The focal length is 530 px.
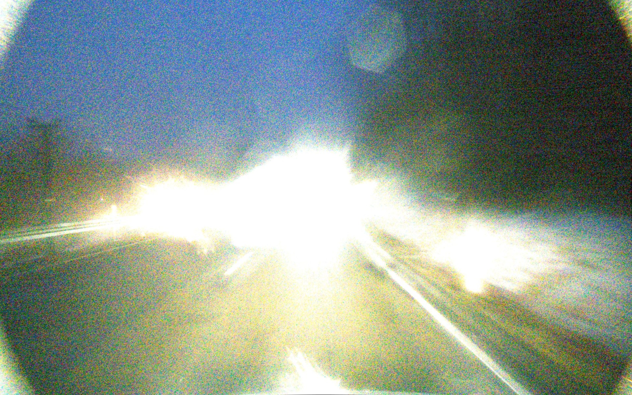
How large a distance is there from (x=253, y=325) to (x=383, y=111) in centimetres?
4737

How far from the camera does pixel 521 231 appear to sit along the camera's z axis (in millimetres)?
11586

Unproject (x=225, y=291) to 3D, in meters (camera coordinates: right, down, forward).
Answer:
(-1.52, 1.47, 8.46)

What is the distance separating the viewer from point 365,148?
6214 centimetres

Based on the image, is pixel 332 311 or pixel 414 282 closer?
pixel 332 311

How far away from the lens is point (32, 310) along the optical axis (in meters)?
6.95

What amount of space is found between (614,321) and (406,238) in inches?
495

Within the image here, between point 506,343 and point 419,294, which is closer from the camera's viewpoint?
point 506,343

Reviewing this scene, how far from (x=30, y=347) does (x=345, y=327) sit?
343 centimetres

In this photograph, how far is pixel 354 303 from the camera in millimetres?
7782

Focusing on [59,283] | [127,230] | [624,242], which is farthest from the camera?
[127,230]

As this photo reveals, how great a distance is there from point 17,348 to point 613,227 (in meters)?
8.83

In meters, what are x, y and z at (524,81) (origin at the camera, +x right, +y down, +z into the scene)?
(5.88, -3.12, 15.36)

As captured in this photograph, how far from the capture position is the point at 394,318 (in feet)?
22.6

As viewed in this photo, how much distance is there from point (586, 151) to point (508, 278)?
15.8 ft

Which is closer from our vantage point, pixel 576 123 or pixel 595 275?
pixel 595 275

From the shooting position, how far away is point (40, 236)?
1227 centimetres

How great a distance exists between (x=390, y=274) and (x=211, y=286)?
12.3ft

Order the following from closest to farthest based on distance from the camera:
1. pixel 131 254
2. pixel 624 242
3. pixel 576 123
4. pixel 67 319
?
pixel 67 319, pixel 624 242, pixel 576 123, pixel 131 254

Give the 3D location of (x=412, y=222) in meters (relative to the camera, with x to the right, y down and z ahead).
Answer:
(3.98, 1.14, 23.07)

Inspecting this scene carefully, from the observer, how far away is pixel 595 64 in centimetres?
1226

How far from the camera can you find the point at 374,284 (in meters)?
9.53

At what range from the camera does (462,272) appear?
8998 mm
